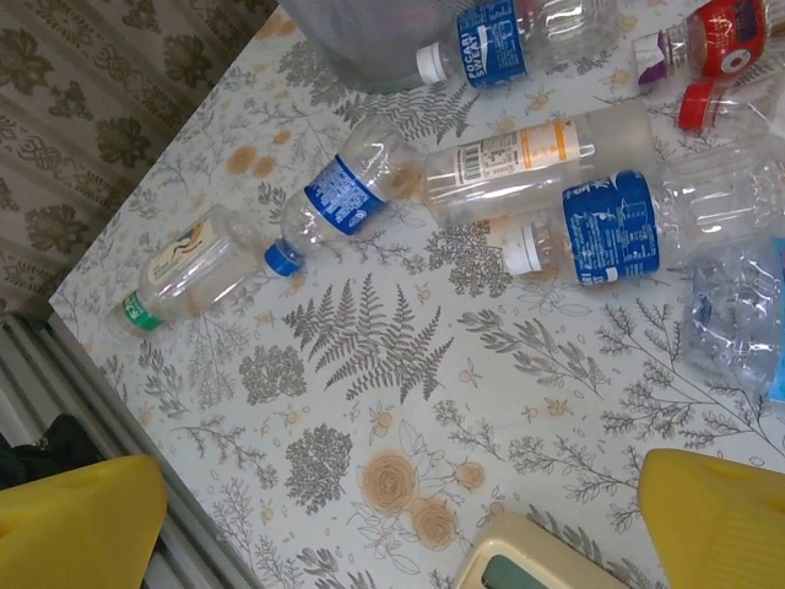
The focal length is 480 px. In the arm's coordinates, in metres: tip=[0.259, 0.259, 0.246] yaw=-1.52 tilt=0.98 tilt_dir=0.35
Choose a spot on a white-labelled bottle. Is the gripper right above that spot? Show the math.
White-labelled bottle: pixel (513, 172)
Spot straight below the gripper: (555, 515)
Error right in the image ≈ 0.015 m (as if seen from straight overhead; perspective puts the point's pixel left of the landing spot)
Error up in the image ≈ 0.208 m
Image right, in the arm's axes = (cos(yaw), sin(yaw)) = (cos(-1.52), sin(-1.52)) = (0.051, -0.999)
Image up, in the arm's axes = (-sin(yaw), cos(yaw)) = (0.999, 0.051)
Move = error right × image right + error up × image up = 0.015 × (0.051, -0.999) + 0.208 × (0.999, 0.051) = (0.209, -0.004) m
New position = tip + move = (0.259, 0.259) + (0.209, -0.004) = (0.468, 0.255) m
Length of the move = √(0.209² + (-0.004)²) = 0.209 m
Lined up (within 0.02 m)? 0.209 ≥ 0.02, so no
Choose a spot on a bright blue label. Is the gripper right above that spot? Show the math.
Bright blue label: pixel (608, 211)
Spot straight below the gripper: (555, 515)
Error right in the image ≈ 0.064 m
Error up in the image ≈ 0.155 m
Image right, in the arm's axes = (cos(yaw), sin(yaw)) = (cos(-1.52), sin(-1.52)) = (0.051, -0.999)
Image up, in the arm's axes = (-sin(yaw), cos(yaw)) = (0.999, 0.051)
Move = error right × image right + error up × image up = 0.064 × (0.051, -0.999) + 0.155 × (0.999, 0.051) = (0.158, -0.056) m
New position = tip + move = (0.259, 0.259) + (0.158, -0.056) = (0.417, 0.203) m
Length of the move = √(0.158² + (-0.056)²) = 0.168 m
Lined up (within 0.02 m)? 0.168 ≥ 0.02, so no
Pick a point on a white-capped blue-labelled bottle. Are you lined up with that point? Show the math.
White-capped blue-labelled bottle: pixel (503, 39)
Spot straight below the gripper: (555, 515)
Error right in the image ≈ 0.024 m (as if seen from straight overhead; perspective puts the point's pixel left of the landing spot)
Error up in the image ≈ 0.336 m
Image right, in the arm's axes = (cos(yaw), sin(yaw)) = (cos(-1.52), sin(-1.52)) = (0.051, -0.999)
Image up, in the arm's axes = (-sin(yaw), cos(yaw)) = (0.999, 0.051)
Move = error right × image right + error up × image up = 0.024 × (0.051, -0.999) + 0.336 × (0.999, 0.051) = (0.337, -0.007) m
New position = tip + move = (0.259, 0.259) + (0.337, -0.007) = (0.596, 0.252) m
Length of the move = √(0.337² + (-0.007)²) = 0.337 m
Lined up (within 0.02 m)? 0.337 ≥ 0.02, so no
